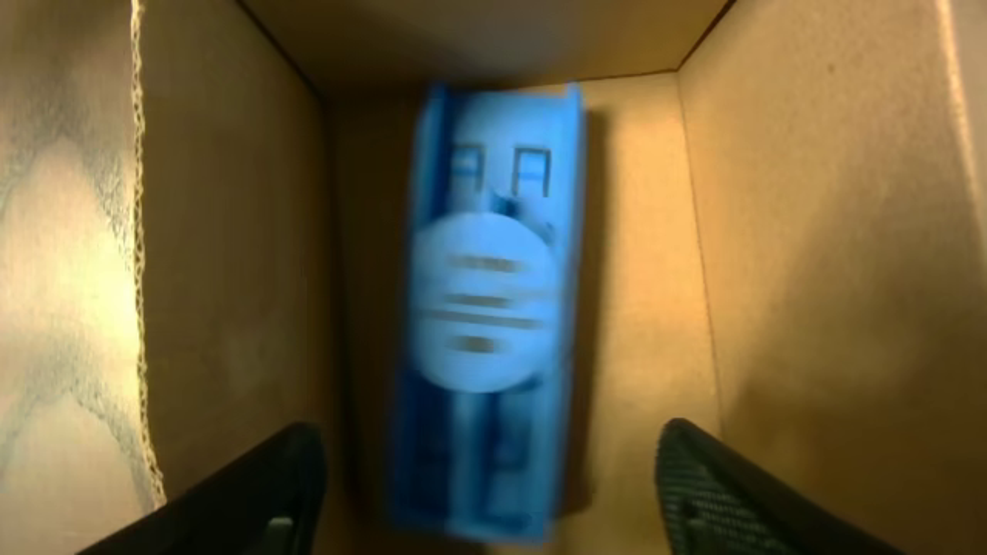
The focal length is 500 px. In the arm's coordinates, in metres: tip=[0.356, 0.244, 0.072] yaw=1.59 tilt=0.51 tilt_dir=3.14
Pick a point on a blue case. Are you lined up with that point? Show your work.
Blue case: pixel (481, 413)
Going straight down, the gripper lands at: (487, 405)
Offset right in the image ≈ -0.001 m
Offset up in the image ≈ -0.003 m
Image right, in the arm's axes = (cos(yaw), sin(yaw)) = (cos(1.59), sin(1.59)) = (-0.019, 1.000)
Image up, in the arm's axes = (-sin(yaw), cos(yaw)) = (-1.000, -0.019)
Move = offset right × image right + offset up × image up = -0.001 × (-0.019, 1.000) + (-0.003) × (-1.000, -0.019) = (0.003, -0.001) m
New position = tip + move = (0.356, 0.244) + (0.003, -0.001) = (0.359, 0.243) m
Length of the move = √(0.003² + (-0.001)²) = 0.003 m
Lined up (within 0.02 m)? 0.003 < 0.02, so yes
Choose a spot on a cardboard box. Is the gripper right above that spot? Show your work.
Cardboard box: pixel (782, 285)
Going straight down, the gripper lands at: (487, 405)
Offset right in the image ≈ 0.081 m
Offset up in the image ≈ 0.035 m
Image right, in the arm's axes = (cos(yaw), sin(yaw)) = (cos(1.59), sin(1.59)) = (-0.019, 1.000)
Image up, in the arm's axes = (-sin(yaw), cos(yaw)) = (-1.000, -0.019)
Move = offset right × image right + offset up × image up = 0.081 × (-0.019, 1.000) + 0.035 × (-1.000, -0.019) = (-0.037, 0.080) m
New position = tip + move = (0.356, 0.244) + (-0.037, 0.080) = (0.319, 0.324) m
Length of the move = √((-0.037)² + 0.080²) = 0.088 m
Lined up (within 0.02 m)? 0.088 ≥ 0.02, so no
